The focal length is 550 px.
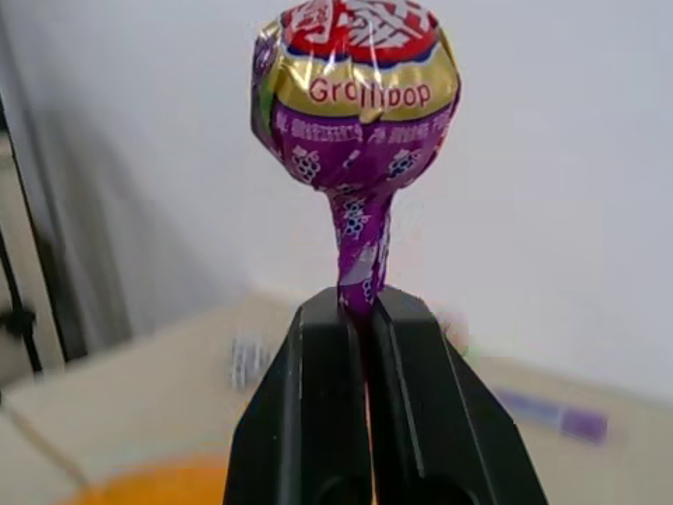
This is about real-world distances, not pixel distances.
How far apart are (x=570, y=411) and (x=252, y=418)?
48.0 centimetres

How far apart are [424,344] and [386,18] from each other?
0.047 m

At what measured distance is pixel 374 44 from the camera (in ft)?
0.256

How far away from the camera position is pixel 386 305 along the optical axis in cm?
8.4

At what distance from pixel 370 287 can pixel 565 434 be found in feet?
1.422

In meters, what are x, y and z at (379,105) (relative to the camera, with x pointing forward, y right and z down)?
(0.075, 0.006, -0.020)

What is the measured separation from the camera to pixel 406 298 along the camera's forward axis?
87 mm

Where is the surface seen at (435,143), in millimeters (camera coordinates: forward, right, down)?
(82, 15, -16)

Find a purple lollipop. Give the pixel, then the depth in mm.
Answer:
(356, 86), 75 mm

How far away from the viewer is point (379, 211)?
0.276 feet

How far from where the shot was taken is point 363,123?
76 mm

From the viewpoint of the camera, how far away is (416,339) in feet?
0.249

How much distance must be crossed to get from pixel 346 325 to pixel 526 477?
0.031 metres

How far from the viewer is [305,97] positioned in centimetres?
7.6

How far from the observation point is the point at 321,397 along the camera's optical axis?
0.065m
